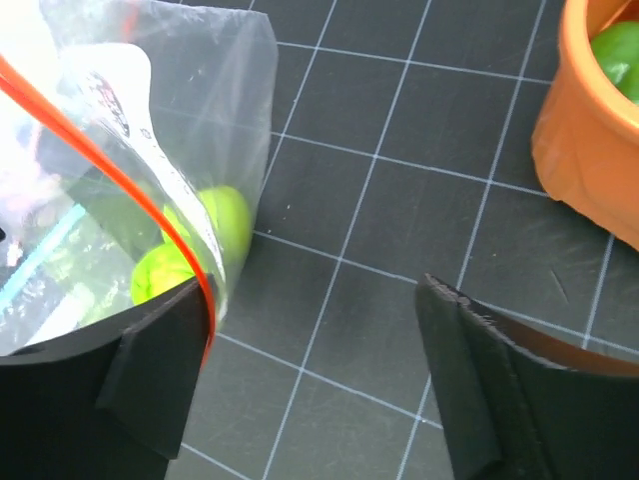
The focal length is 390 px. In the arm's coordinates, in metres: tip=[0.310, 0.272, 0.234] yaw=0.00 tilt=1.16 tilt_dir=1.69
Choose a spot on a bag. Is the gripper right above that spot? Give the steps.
Bag: pixel (116, 235)
Where the gripper would land: (382, 323)
Offset right in the image ≈ -0.295 m
Offset up in the image ≈ 0.098 m
Image right, in the arm's axes = (cos(yaw), sin(yaw)) = (cos(0.00), sin(0.00)) = (1.000, 0.000)
Image up, in the arm's axes = (-sin(yaw), cos(yaw)) = (0.000, 1.000)
Move = offset right × image right + offset up × image up = -0.295 × (1.000, 0.000) + 0.098 × (0.000, 1.000) = (-0.295, 0.098) m
Goal = tip + move = (0.310, 0.272) + (-0.295, 0.098) = (0.015, 0.370) m
Distance to move = √((-0.295)² + 0.098²) = 0.311 m
Lined up (within 0.02 m)? 0.311 ≥ 0.02, so no
